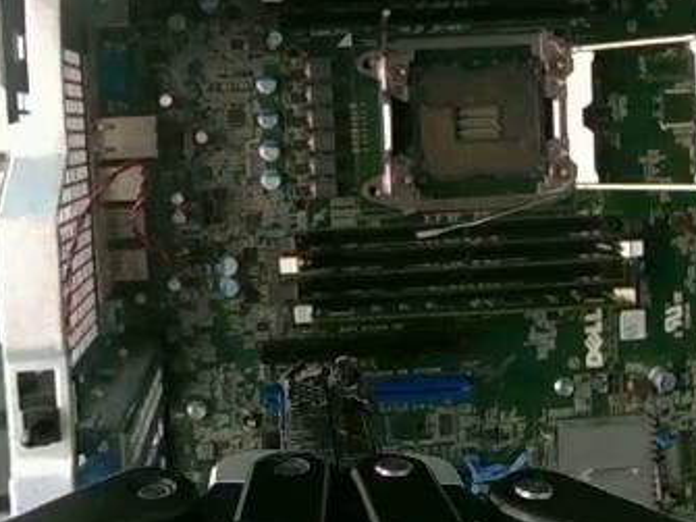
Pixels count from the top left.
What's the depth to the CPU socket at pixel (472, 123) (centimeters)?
Approximately 36.0 cm.

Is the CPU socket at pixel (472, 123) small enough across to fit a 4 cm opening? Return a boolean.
False

